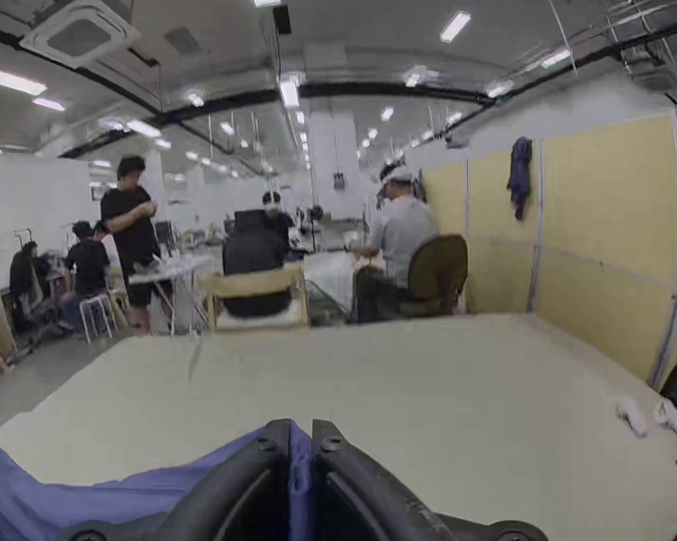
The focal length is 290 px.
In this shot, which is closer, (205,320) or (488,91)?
(205,320)

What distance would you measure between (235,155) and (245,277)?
23.418ft

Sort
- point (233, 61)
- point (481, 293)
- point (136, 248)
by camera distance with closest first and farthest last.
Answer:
1. point (136, 248)
2. point (481, 293)
3. point (233, 61)

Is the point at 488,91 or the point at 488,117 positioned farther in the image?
the point at 488,117

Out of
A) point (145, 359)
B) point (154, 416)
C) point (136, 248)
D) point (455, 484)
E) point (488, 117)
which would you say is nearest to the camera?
point (455, 484)

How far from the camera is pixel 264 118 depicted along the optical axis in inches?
273.27

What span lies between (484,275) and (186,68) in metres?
7.900

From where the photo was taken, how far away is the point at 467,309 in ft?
8.261

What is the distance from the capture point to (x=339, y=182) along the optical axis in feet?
21.826

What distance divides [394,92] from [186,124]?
211.41 inches

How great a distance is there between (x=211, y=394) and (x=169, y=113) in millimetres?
6949

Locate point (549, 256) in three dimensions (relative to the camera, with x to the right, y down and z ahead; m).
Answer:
(1.255, -0.108, 1.458)

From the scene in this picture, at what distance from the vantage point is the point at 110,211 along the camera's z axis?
5.721 feet

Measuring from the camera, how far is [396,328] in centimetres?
117.0

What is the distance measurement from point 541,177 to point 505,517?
1.785 m

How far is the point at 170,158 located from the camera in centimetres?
701.3

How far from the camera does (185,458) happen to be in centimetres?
49.4

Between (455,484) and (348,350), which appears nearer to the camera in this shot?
(455,484)

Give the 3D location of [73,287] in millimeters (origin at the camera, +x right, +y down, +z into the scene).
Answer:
(-2857, 116, 2286)

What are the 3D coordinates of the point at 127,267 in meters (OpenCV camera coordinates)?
(-1.627, -0.060, 1.878)

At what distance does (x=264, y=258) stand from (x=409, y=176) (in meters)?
1.041

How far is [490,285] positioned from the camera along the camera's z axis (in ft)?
7.035

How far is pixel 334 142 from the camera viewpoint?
6507 mm
